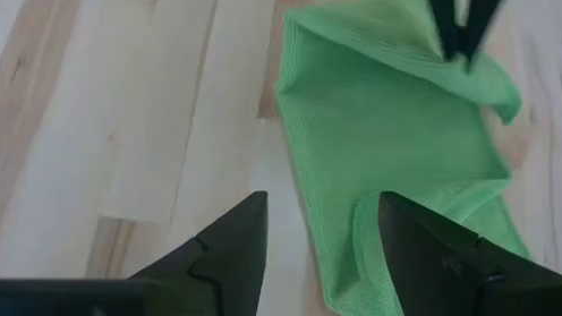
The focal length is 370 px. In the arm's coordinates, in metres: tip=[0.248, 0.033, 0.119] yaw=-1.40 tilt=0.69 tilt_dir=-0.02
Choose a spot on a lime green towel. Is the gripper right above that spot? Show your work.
Lime green towel: at (380, 103)
Spot straight below the gripper: (274, 235)
Gap right in the image ≈ 0.077 m
Gap up in the image ≈ 0.096 m
Image right, in the arm's axes = (cos(yaw), sin(yaw)) = (cos(-1.40), sin(-1.40)) = (0.170, -0.985)
Image up, in the arm's axes = (-sin(yaw), cos(yaw)) = (0.985, 0.170)
Move = gap right × image right + gap up × image up = 0.077 × (0.170, -0.985) + 0.096 × (0.985, 0.170) = (0.108, -0.060) m
Target = tip + move = (0.248, 0.033) + (0.108, -0.060) = (0.356, -0.027) m
Distance to move = √(0.108² + (-0.060)²) = 0.124 m
Lined up (within 0.02 m)? 0.124 ≥ 0.02, so no
